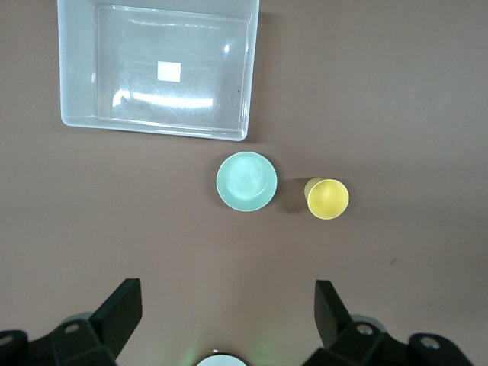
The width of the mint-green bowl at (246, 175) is 12.4 centimeters.
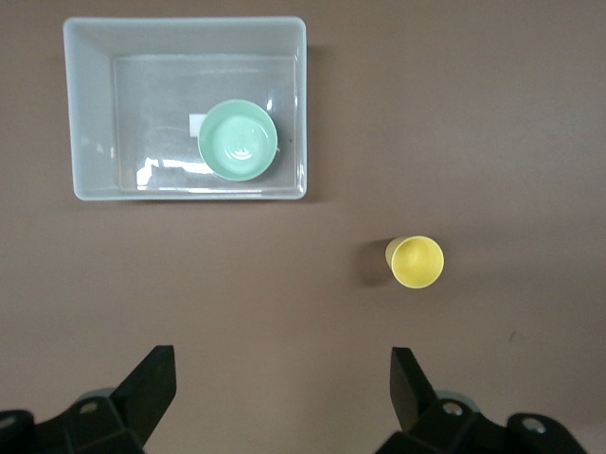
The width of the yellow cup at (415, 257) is 8.1 centimeters.
